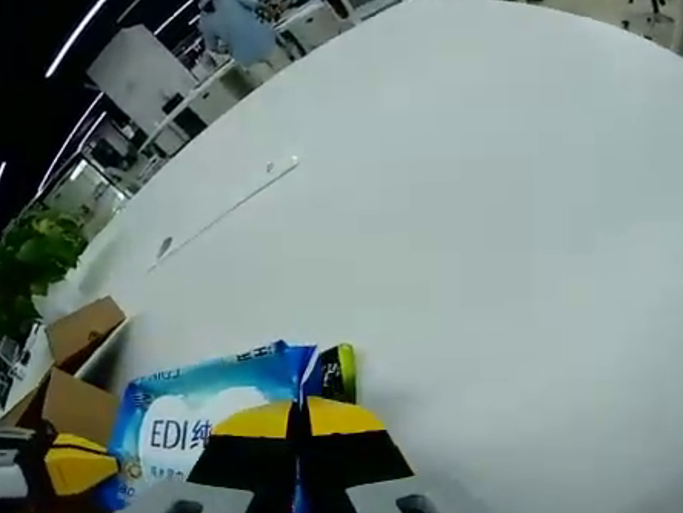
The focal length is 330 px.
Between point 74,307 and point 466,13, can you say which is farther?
point 74,307

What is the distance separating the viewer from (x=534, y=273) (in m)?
0.149

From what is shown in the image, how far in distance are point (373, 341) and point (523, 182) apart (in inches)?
5.45

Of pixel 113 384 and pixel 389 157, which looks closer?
pixel 389 157

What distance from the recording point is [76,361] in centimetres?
26.7

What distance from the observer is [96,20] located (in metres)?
2.637

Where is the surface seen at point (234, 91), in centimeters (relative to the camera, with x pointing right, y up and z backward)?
(-97.7, 158.7, -269.2)

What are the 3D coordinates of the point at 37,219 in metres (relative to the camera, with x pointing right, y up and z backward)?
(-0.700, 0.090, -0.504)

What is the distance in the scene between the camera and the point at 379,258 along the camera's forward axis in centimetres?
21.3

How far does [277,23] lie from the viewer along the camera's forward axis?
2.377m

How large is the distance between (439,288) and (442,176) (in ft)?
0.307

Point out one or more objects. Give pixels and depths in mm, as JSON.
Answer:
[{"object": "box", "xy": [79, 333], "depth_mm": 258}, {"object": "plant", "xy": [20, 271], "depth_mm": 442}]

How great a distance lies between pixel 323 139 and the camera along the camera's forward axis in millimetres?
364

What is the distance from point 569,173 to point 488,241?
0.077 meters

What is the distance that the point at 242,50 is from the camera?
6.839ft

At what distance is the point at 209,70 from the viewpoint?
14.256 feet

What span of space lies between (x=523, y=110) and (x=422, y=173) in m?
0.109

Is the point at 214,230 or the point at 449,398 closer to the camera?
the point at 449,398
